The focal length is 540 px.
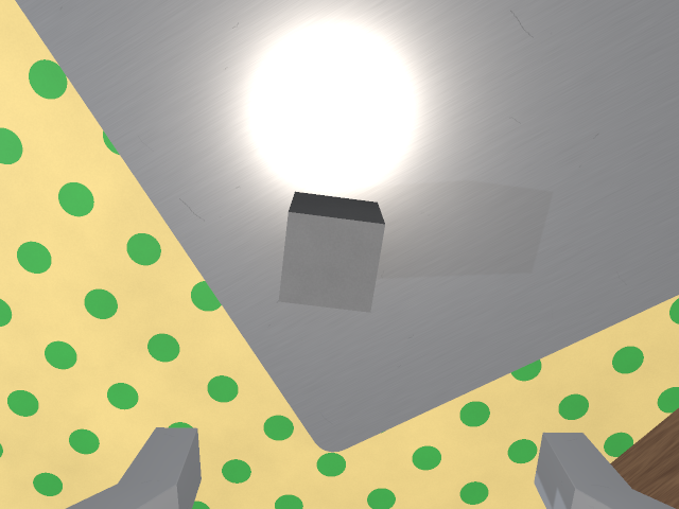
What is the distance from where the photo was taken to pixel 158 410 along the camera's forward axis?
0.292 meters

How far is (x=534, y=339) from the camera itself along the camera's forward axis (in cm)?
28.1

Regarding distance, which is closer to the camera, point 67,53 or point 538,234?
point 67,53

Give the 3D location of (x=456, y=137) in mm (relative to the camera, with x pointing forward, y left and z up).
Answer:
(247, -54, 54)

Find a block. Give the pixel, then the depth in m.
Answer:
[331,251], 0.222 m

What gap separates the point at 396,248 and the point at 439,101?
0.236 feet

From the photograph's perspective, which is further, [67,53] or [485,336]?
[485,336]

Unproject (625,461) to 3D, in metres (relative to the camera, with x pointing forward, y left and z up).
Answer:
(0.650, -0.347, -0.252)

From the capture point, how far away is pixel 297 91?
0.240 metres

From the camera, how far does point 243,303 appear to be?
0.272m

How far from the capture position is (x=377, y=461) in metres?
0.305

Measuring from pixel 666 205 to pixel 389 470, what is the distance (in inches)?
7.94

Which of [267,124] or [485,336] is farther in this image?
[485,336]

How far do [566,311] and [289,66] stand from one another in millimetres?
183

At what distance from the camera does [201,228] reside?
0.259 meters

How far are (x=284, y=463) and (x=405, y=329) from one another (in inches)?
4.21

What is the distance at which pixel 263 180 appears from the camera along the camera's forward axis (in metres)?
0.252

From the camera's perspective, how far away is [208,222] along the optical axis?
258 mm
